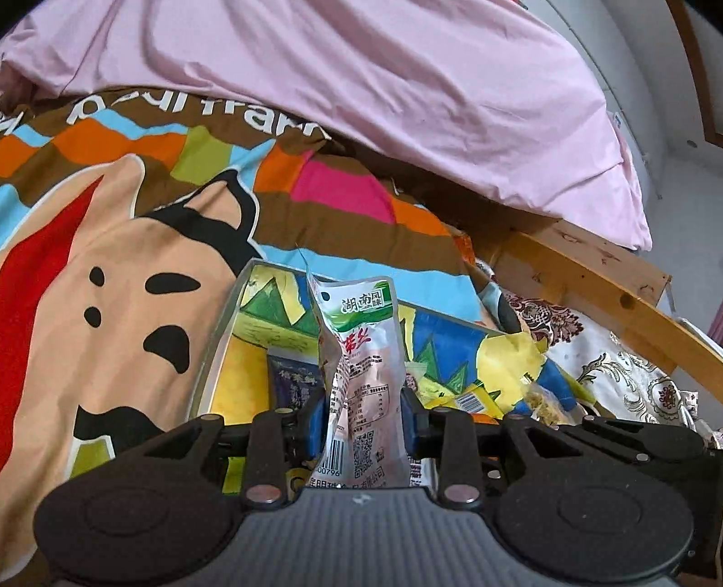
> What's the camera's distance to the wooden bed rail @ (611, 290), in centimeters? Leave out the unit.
46.1
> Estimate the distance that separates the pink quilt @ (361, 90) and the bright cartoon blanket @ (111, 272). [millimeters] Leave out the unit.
455
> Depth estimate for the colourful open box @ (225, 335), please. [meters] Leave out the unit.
0.229
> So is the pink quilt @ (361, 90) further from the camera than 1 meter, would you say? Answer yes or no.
no
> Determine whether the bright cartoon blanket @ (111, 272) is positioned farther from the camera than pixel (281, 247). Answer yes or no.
no
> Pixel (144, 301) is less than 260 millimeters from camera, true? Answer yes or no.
yes
